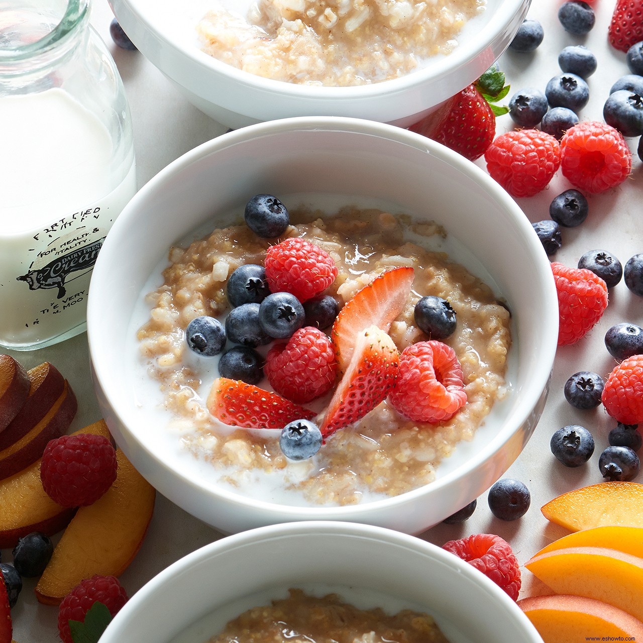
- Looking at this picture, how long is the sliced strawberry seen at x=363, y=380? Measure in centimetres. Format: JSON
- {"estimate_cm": 3.8}
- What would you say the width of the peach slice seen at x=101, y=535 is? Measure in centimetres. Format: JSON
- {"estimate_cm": 2.5}
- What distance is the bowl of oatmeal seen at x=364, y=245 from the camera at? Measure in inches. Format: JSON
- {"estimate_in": 19.1}
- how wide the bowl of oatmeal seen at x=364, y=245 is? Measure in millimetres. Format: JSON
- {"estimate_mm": 156}
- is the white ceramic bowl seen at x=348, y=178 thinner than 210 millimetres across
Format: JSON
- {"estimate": true}
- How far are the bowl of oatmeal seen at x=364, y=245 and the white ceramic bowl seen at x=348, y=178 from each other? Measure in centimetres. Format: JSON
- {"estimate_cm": 2.7}
